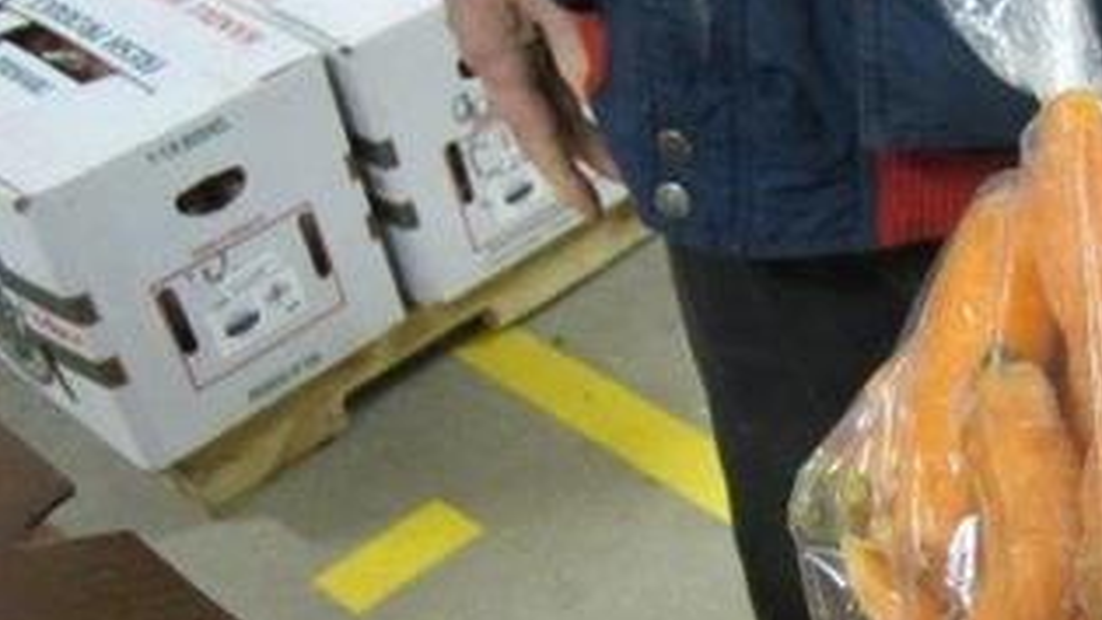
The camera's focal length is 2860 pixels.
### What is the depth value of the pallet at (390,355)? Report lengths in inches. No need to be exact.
123 inches

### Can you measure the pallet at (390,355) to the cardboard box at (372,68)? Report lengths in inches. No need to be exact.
14 inches

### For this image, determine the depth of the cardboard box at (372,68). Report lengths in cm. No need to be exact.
296 centimeters

